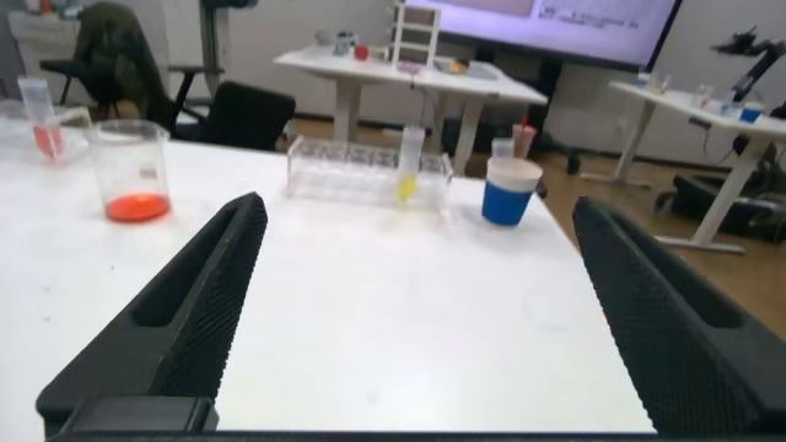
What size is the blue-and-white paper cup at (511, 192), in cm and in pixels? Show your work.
Actual size ≈ 10.3 cm
Edge pixels: (507, 226), (516, 158)
Size in the image = √((516 − 507)² + (226 − 158)²) = 69 px
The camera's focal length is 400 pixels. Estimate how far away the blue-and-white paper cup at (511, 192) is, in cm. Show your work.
Distance from the camera = focal length × actual size ÷ size in the image = 400 × 10.3 ÷ 69 = 59.7 cm
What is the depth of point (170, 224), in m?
0.498
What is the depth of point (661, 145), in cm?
355.0
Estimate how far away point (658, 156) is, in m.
3.604
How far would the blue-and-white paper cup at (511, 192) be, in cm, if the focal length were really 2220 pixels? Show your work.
Distance from the camera = focal length × actual size ÷ size in the image = 2220 × 10.3 ÷ 69 = 331.4 cm
